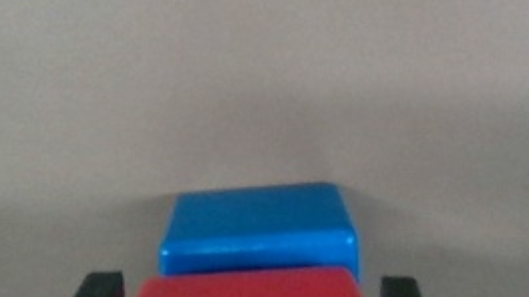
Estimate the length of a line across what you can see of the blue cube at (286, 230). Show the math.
True size ≈ 4.9 cm
Edges: (166, 228), (355, 232)
Size in the image = √((355 − 166)² + (232 − 228)²) = 189 px
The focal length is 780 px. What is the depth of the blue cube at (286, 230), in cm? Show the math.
Distance = focal length × true size ÷ size in the image = 780 × 4.9 ÷ 189 = 20.2 cm
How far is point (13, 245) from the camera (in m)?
0.231
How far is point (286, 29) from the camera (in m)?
0.232
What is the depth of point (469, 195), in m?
0.239
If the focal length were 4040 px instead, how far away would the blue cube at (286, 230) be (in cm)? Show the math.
Distance = focal length × true size ÷ size in the image = 4040 × 4.9 ÷ 189 = 104.7 cm
